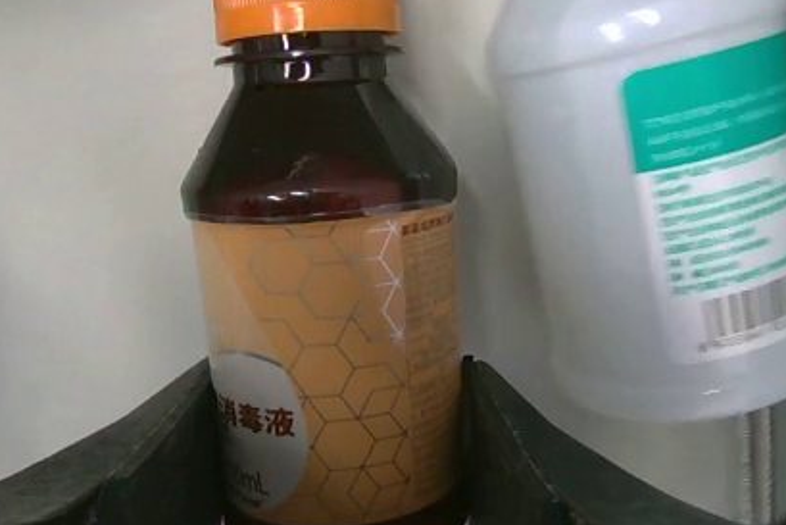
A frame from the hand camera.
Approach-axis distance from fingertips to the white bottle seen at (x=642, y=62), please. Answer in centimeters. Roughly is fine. 1 cm.
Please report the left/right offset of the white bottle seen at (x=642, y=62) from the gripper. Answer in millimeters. Right: 43 mm.
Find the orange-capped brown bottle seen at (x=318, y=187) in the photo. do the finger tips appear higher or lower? Lower.
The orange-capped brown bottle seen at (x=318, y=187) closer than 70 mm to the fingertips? Yes.
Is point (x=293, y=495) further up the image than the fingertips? No.
